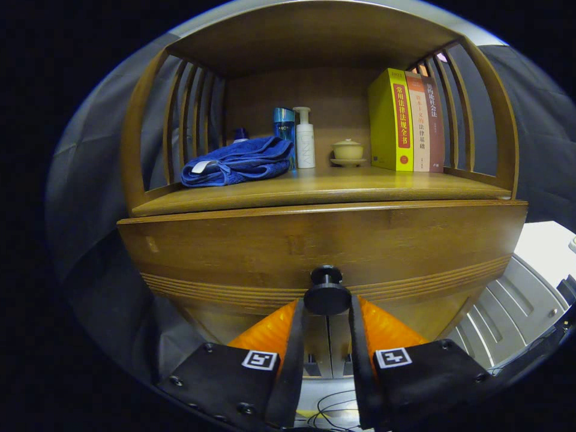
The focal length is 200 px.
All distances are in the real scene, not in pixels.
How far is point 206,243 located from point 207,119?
0.441 meters

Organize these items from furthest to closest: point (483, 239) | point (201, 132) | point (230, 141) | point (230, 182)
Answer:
point (230, 141)
point (201, 132)
point (230, 182)
point (483, 239)

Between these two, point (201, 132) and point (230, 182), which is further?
point (201, 132)

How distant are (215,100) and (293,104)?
24.5 cm

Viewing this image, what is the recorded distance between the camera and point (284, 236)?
19.0 cm

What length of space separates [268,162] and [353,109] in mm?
379

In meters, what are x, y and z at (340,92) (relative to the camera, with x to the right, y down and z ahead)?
(0.135, -0.440, 0.476)

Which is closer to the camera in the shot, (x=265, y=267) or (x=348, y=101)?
(x=265, y=267)

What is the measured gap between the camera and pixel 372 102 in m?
0.434

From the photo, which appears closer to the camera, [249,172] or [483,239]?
[483,239]

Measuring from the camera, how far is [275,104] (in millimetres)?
518

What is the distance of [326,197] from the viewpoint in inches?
7.85

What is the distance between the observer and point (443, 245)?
170mm

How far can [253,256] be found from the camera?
203 mm

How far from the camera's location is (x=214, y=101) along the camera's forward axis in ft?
1.539

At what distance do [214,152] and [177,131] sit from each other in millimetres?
130

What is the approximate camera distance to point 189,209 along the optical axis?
9.07 inches

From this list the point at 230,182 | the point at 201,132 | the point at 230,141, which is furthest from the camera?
the point at 230,141

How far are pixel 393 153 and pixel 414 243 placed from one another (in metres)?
0.288

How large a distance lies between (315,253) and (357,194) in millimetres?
82

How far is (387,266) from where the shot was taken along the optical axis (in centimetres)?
18.6

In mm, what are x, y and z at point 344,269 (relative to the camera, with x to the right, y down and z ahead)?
(57, 64, 192)

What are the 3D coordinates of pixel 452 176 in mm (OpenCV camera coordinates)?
(320, -97, 282)
